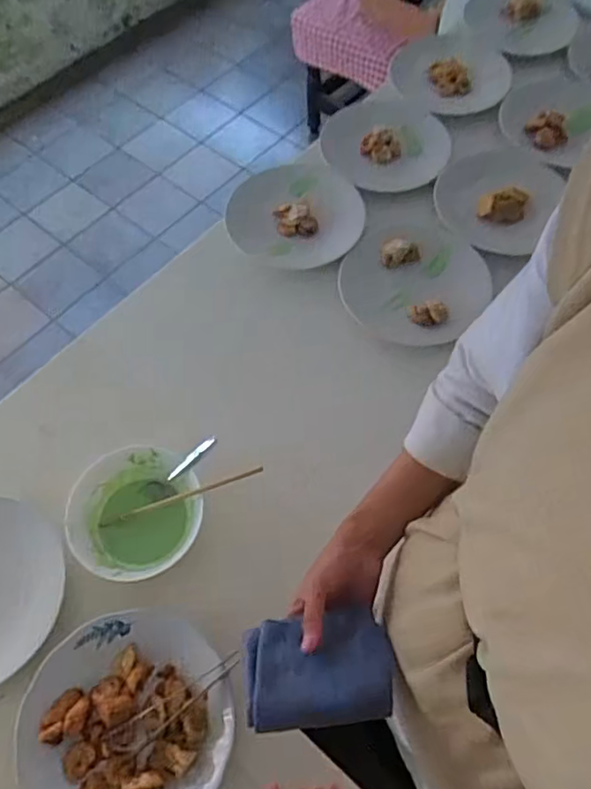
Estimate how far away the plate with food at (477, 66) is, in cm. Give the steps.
Endpoints: (387, 75), (512, 75)
Real size ≈ 21.4 cm
Size in the image = 512 − 387 = 125 px
Focal length ≈ 600 px
Depth = focal length × real size ÷ size in the image = 600 × 21.4 ÷ 125 = 102.7 cm
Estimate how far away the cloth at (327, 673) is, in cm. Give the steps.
Endpoints: (244, 668), (395, 668)
Real size ≈ 12.2 cm
Size in the image = 395 − 244 = 151 px
Depth = focal length × real size ÷ size in the image = 600 × 12.2 ÷ 151 = 48.5 cm
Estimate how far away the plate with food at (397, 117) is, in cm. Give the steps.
Endpoints: (320, 145), (451, 145)
Real size ≈ 20.8 cm
Size in the image = 451 − 320 = 131 px
Depth = focal length × real size ÷ size in the image = 600 × 20.8 ÷ 131 = 95.3 cm
